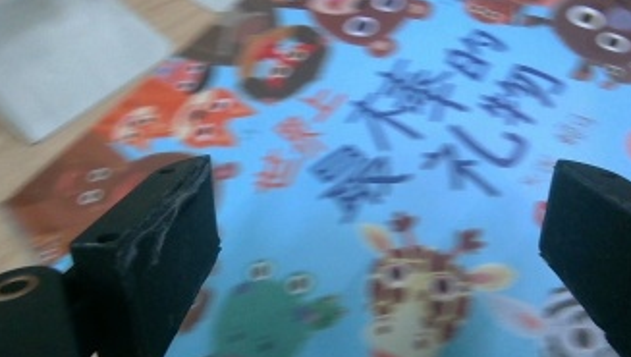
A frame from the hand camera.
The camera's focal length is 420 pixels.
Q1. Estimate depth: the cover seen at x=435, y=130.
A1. 17.6 centimeters.

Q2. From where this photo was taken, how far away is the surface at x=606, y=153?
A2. 15.8 centimeters.

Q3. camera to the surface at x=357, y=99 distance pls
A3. 19.0 centimeters.

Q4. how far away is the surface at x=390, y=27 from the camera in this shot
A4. 21.1 centimeters.

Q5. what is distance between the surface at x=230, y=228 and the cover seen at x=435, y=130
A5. 9.3 centimeters.

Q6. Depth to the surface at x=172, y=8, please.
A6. 25.2 centimeters.

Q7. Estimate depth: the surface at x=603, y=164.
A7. 15.6 centimeters.

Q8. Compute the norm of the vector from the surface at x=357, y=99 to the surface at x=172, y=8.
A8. 13.8 centimeters.

